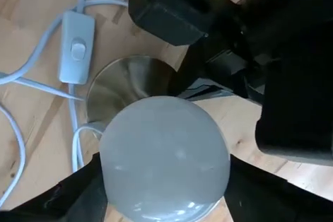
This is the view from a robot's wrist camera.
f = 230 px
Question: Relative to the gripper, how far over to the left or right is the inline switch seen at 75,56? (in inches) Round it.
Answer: left by 3 inches

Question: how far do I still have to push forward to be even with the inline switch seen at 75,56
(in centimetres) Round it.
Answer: 13 centimetres

